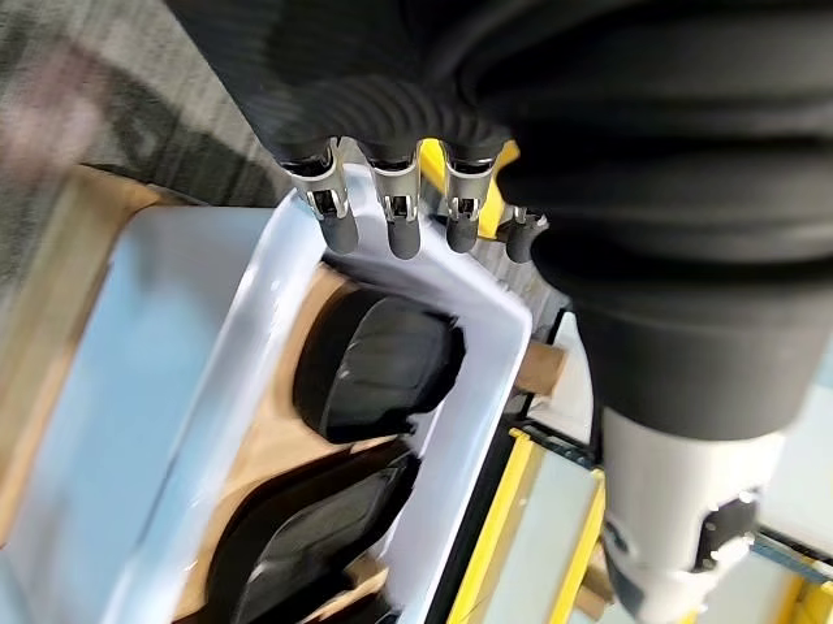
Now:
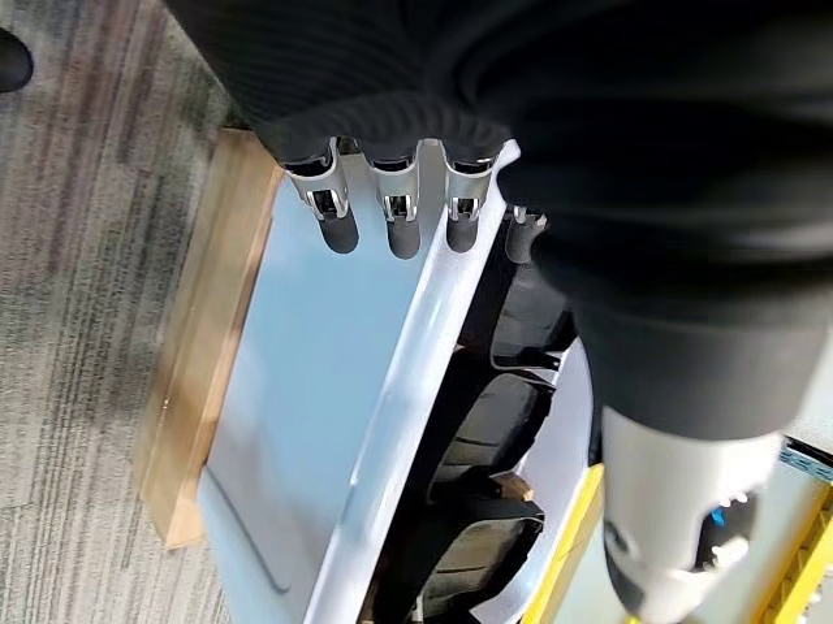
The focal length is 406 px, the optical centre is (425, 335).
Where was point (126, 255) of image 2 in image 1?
out of view
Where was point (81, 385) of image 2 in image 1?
out of view
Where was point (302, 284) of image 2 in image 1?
[125, 347]
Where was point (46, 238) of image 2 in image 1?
out of view
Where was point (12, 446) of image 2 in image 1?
out of view
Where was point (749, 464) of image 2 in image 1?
on the gripper
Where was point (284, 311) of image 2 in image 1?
[103, 375]
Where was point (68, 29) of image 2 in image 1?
out of view
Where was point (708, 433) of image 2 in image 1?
on the gripper
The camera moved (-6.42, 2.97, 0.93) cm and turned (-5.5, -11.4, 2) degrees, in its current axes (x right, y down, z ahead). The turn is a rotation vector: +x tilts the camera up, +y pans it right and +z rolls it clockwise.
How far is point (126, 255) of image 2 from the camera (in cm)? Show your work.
Same point in image 1: out of view, so can't triangulate
Depth by eye: about 54.9 cm
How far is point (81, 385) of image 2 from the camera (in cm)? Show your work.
Same point in image 1: out of view, so can't triangulate
Depth by eye: about 56.5 cm
